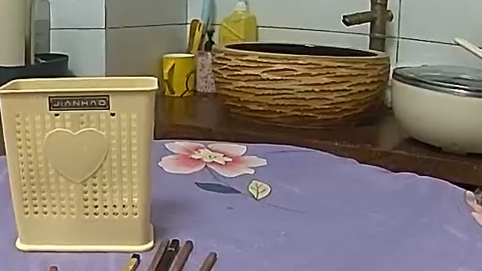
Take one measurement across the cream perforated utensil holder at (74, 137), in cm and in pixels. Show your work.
Physical span ≈ 13.0 cm
Edge pixels: (7, 163), (150, 163)
Span in the image = 150 - 7 = 143 px
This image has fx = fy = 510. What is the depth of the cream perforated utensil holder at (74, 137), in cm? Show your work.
Depth = focal length × physical span / span in the image = 510 × 13.0 / 143 = 46.4 cm
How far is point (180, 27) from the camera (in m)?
1.400
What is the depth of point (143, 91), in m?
0.429
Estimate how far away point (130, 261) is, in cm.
44.3
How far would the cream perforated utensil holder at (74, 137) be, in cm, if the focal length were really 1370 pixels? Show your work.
Depth = focal length × physical span / span in the image = 1370 × 13.0 / 143 = 124.5 cm
